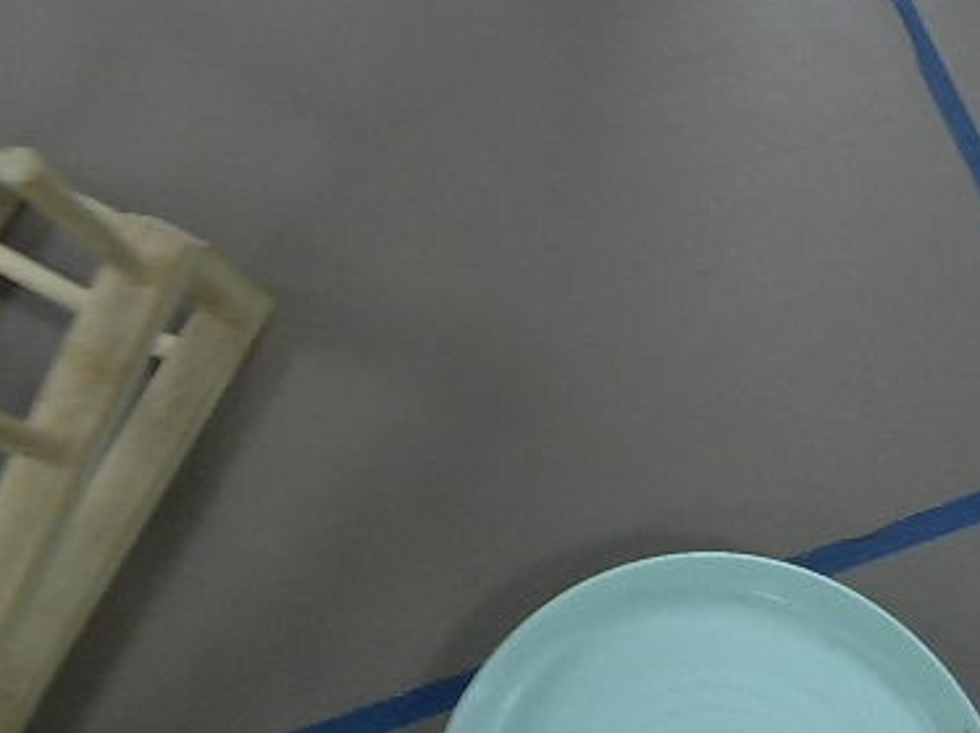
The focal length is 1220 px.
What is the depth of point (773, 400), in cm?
43.2
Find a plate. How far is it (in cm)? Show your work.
Pixel: (715, 708)
Edge pixels: (458, 709), (973, 709)
Apparent span = 973 − 458 = 515 px
Physical span ≈ 16.7 cm
Distance = focal length × physical span ÷ apparent span = 1220 × 16.7 ÷ 515 = 39.6 cm
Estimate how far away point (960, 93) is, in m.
0.467
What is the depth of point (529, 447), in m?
0.427
